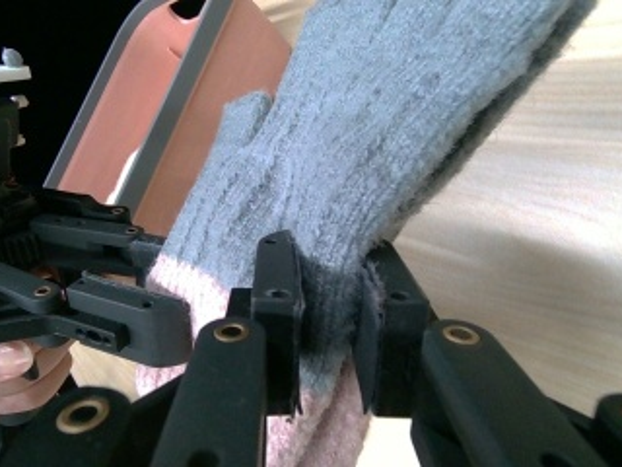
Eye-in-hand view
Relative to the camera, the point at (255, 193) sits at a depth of 11.8 cm.
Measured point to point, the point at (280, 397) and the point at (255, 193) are 6.1 cm apart.
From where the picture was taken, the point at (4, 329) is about 12.5 cm away.
